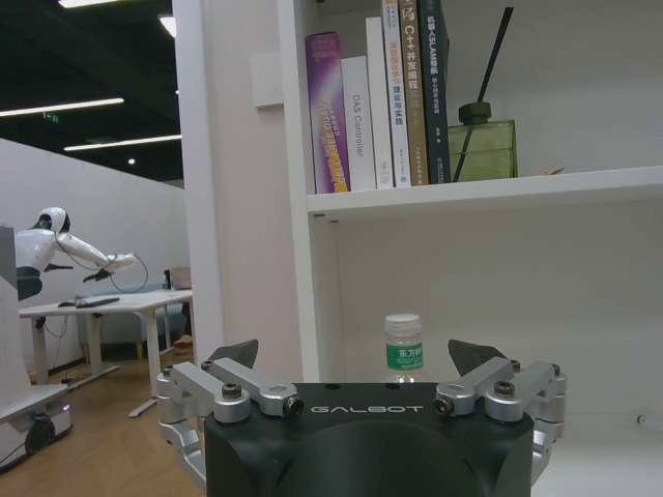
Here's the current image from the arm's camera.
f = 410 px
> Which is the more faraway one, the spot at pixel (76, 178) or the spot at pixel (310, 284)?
spot at pixel (76, 178)
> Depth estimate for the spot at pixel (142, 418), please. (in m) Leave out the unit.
2.57
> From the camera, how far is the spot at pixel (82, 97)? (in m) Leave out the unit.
5.59
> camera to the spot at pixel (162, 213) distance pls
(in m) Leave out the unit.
5.25
